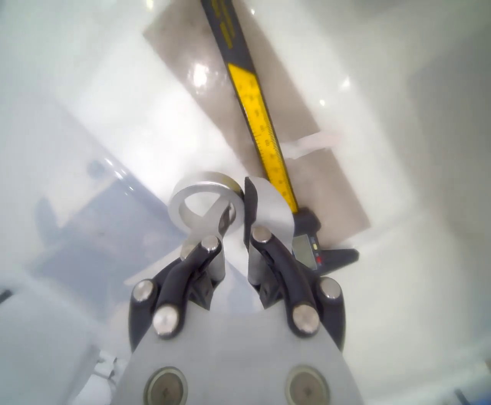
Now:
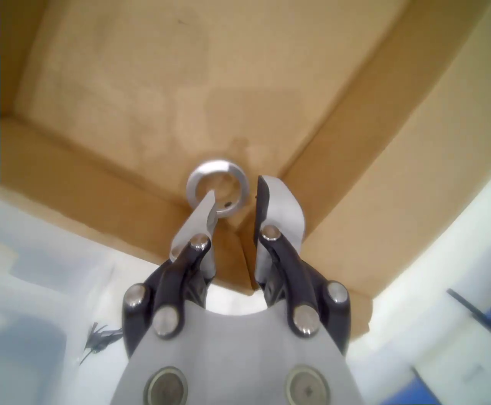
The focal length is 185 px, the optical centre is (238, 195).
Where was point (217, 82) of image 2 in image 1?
out of view
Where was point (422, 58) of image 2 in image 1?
out of view
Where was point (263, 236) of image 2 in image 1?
on the gripper
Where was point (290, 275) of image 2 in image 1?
on the gripper
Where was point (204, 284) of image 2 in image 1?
on the gripper
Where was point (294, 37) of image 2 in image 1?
out of view
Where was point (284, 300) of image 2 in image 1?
on the gripper
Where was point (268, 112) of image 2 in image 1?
out of view
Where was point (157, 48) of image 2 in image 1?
out of view
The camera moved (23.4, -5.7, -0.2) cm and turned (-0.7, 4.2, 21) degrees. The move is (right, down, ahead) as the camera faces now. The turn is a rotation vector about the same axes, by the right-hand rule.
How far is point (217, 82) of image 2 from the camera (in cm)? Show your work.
In image 1: out of view, so can't triangulate
Depth by eye ≈ 13.0 cm
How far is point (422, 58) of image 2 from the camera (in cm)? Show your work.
In image 1: out of view, so can't triangulate
Depth by eye ≈ 9.8 cm
